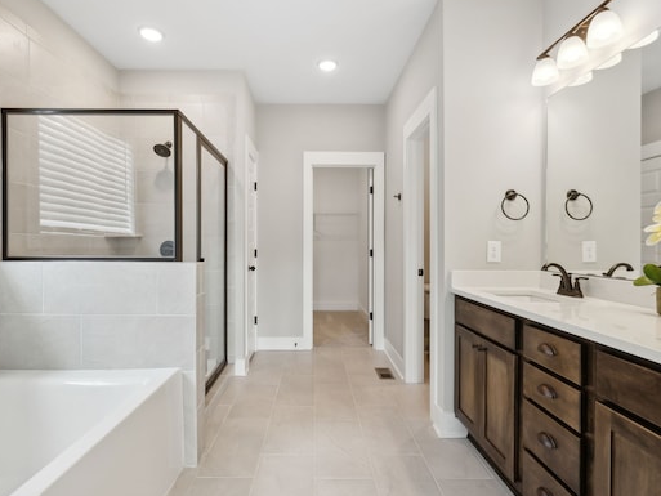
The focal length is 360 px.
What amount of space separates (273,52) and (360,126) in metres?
1.31

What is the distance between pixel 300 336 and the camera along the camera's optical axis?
382 cm

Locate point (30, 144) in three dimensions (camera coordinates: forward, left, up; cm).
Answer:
(192, 166, 57)

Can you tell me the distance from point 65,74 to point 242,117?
1.28 meters

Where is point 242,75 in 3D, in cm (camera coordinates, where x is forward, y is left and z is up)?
(313, 77, 150)

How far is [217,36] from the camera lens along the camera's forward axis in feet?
8.58

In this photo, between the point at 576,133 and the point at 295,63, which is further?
the point at 295,63

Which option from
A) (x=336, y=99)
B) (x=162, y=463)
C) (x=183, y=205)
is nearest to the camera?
(x=162, y=463)

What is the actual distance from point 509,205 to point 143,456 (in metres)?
2.25

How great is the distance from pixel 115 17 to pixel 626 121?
300 cm

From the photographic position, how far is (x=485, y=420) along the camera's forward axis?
1829 mm

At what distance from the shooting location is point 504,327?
5.46 ft

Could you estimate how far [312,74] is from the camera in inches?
125

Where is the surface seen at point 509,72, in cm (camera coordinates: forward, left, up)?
(220, -104, 103)

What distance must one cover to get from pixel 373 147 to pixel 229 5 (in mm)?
1991

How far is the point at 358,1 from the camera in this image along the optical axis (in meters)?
2.27

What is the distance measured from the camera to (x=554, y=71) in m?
2.01

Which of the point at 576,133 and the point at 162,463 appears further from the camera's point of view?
the point at 576,133

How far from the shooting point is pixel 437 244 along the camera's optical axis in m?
2.26

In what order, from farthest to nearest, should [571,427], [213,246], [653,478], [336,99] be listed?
[336,99], [213,246], [571,427], [653,478]

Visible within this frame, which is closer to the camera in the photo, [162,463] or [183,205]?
[162,463]

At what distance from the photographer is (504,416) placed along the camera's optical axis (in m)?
1.66

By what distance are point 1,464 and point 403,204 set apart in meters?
2.86
